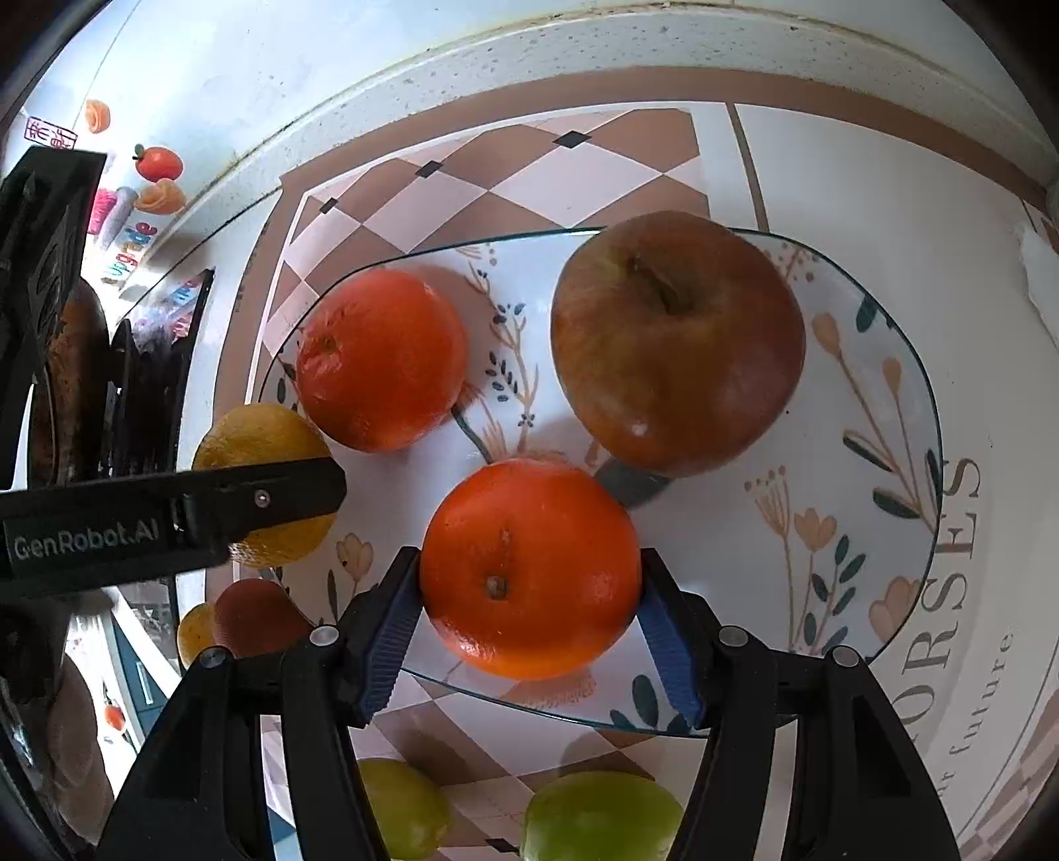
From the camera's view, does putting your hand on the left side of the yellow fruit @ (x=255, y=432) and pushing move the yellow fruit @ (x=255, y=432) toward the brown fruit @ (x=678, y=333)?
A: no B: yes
B
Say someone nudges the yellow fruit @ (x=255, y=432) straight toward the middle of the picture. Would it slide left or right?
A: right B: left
A
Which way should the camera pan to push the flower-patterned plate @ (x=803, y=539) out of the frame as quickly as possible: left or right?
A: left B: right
A
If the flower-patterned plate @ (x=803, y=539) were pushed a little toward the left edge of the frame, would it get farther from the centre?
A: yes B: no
B
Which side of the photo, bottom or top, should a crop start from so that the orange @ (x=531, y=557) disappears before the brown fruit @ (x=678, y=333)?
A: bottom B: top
A
